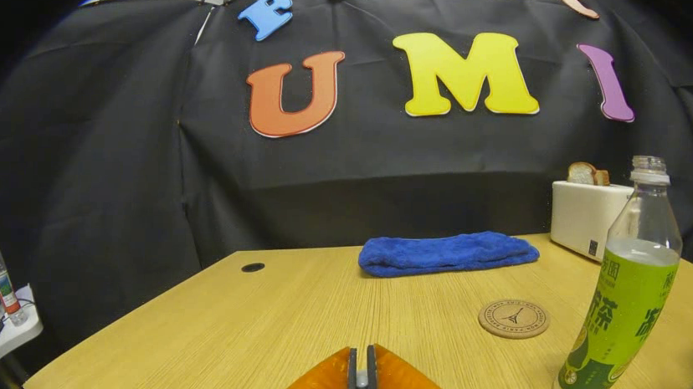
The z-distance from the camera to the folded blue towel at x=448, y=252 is 457 mm.
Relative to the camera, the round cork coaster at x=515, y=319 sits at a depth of 223 mm.
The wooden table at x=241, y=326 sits 284 mm from the camera.
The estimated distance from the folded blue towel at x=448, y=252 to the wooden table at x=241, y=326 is 377 mm.
